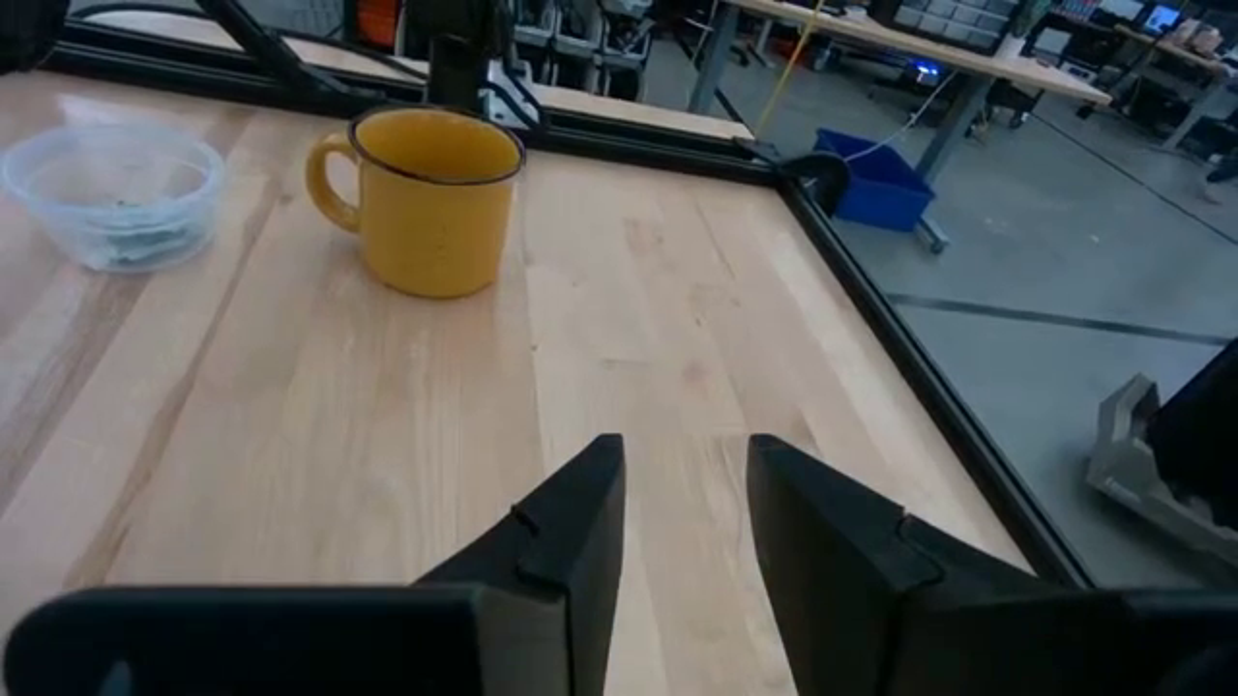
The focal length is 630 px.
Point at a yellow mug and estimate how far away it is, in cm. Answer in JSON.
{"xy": [449, 244], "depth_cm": 40.2}
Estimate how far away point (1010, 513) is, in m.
0.405
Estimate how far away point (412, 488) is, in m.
0.321
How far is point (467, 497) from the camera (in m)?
0.325
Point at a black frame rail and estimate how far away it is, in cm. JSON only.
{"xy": [101, 51], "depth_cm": 54.0}
